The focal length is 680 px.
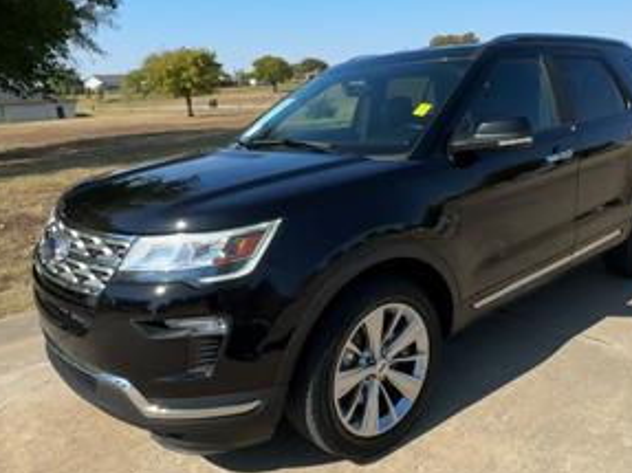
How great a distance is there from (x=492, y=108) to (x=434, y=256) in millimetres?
986

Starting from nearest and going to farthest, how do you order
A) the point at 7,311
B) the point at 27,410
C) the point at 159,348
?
the point at 159,348 → the point at 27,410 → the point at 7,311

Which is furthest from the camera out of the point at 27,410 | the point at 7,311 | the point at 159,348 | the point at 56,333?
the point at 7,311

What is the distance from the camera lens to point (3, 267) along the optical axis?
6399 mm

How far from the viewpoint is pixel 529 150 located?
12.1ft

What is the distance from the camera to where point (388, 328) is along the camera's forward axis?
2995 mm

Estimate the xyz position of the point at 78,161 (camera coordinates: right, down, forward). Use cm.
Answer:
(-614, -196, 1778)

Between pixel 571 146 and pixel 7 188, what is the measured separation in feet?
35.1

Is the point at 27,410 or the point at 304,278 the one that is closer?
the point at 304,278

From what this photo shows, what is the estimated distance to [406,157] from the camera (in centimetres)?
316

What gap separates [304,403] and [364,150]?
1.27 meters

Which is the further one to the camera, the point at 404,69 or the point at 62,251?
the point at 404,69

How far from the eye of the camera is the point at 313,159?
324cm

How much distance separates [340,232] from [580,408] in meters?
1.49

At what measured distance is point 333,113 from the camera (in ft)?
13.1

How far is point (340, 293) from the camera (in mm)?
2809

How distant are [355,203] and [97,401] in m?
1.29

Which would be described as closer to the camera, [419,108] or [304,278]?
[304,278]

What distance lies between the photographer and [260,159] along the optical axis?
3397 millimetres

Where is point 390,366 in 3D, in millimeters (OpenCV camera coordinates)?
(335, 571, 3018)

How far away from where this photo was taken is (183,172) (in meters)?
3.32

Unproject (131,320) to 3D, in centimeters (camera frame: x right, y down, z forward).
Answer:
(-68, 30, 254)

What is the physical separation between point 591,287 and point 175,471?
10.8ft
